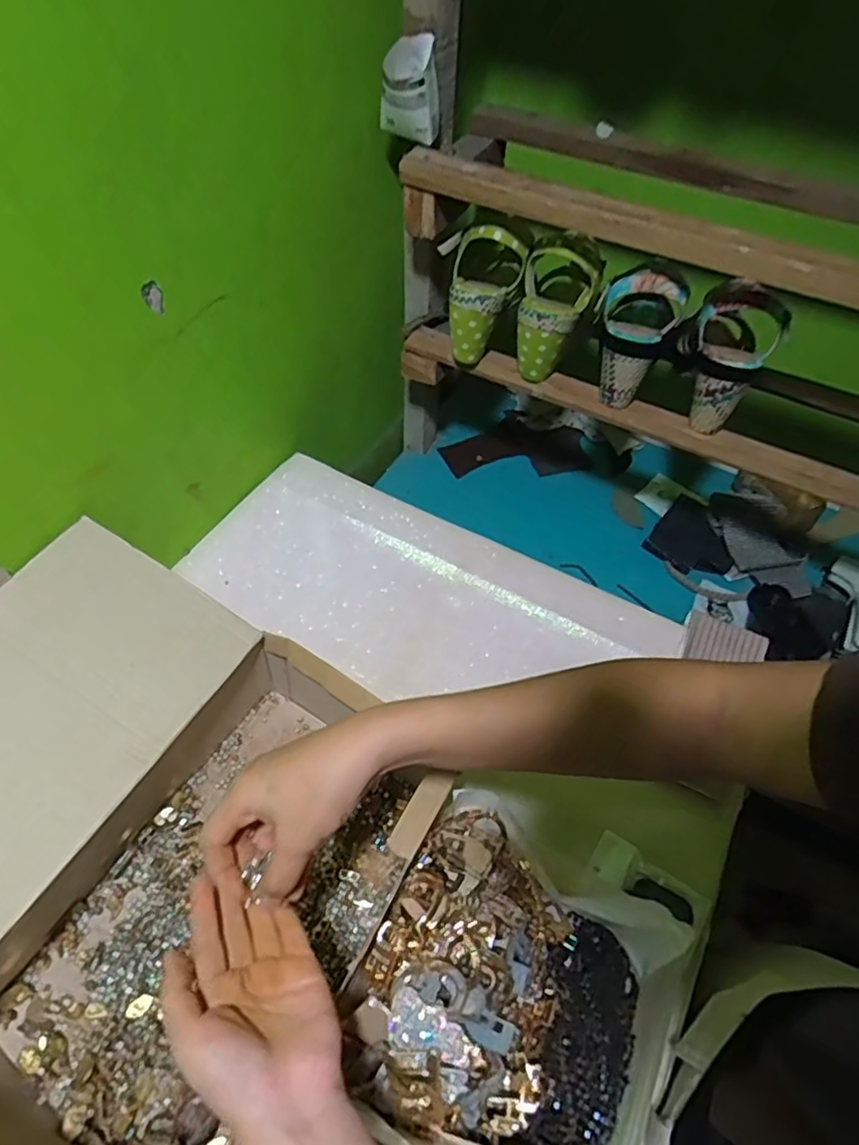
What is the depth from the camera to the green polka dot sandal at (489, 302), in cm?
69.8
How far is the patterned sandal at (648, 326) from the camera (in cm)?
67.2
